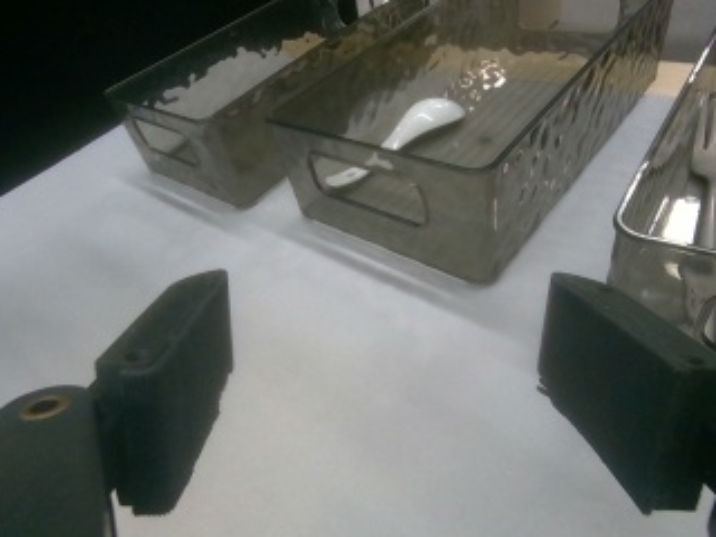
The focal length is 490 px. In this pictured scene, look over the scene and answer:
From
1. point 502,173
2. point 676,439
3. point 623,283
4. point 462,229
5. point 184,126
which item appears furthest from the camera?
point 184,126

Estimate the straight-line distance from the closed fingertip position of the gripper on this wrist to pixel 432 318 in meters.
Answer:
0.152

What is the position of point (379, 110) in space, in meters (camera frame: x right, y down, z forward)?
(0.016, -0.122, 0.375)

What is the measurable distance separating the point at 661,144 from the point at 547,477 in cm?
14.6

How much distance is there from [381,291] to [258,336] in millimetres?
74

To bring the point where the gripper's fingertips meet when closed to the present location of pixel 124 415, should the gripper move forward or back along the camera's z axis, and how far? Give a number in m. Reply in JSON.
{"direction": "back", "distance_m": 0.053}

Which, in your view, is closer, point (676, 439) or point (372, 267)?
point (676, 439)

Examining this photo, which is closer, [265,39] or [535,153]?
[535,153]

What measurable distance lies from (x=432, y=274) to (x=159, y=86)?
1.020 feet

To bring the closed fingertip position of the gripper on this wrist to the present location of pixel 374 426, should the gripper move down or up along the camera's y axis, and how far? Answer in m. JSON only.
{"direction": "down", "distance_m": 0.065}

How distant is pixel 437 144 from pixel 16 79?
19.87 inches

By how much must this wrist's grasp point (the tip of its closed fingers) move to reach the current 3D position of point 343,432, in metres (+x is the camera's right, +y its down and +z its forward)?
(-0.012, 0.069, 0.110)

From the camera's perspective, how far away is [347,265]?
301 mm

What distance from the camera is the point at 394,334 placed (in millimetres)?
257

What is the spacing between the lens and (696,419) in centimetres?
6.7

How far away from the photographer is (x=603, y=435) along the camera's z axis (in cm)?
8.1

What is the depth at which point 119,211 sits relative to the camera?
40.3 centimetres

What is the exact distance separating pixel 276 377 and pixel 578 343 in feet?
0.622

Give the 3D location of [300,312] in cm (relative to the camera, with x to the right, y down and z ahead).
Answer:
(-3.3, 2.5, 28.2)

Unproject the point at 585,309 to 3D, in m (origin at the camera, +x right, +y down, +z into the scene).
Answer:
(0.039, 0.007, 0.085)

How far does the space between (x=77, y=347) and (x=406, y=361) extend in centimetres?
20.8

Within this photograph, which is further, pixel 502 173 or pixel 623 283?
pixel 502 173

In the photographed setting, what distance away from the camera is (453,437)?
0.211m

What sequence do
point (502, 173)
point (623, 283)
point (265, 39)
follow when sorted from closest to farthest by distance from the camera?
point (623, 283), point (502, 173), point (265, 39)

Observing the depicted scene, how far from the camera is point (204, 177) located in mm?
370

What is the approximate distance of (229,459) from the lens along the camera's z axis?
22.4 cm

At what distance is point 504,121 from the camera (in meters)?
0.376
